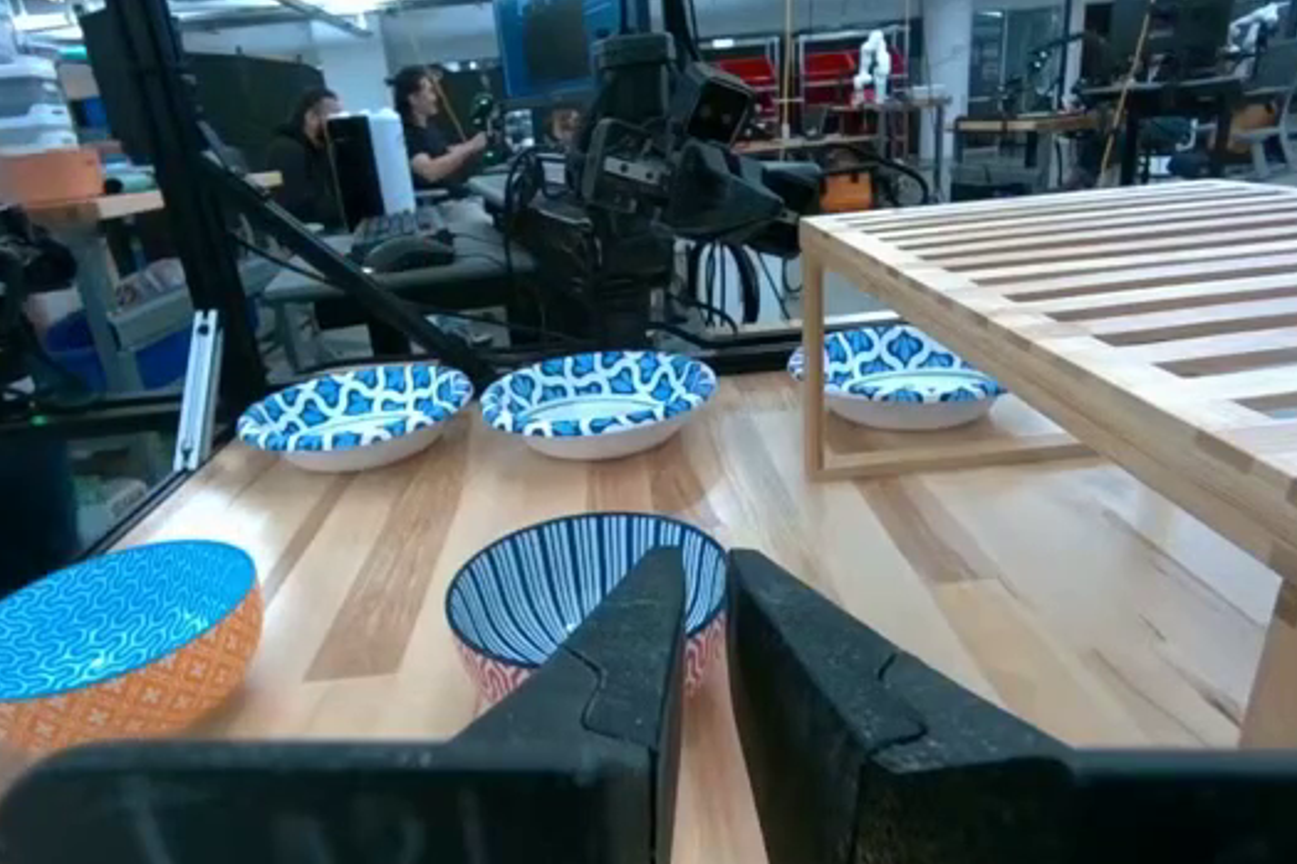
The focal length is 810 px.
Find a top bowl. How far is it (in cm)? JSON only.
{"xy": [320, 414], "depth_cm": 67.8}
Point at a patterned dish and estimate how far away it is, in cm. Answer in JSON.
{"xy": [144, 597], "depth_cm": 38.8}
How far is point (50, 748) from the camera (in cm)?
31.3
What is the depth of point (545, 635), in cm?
37.5
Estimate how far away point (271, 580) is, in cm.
46.9
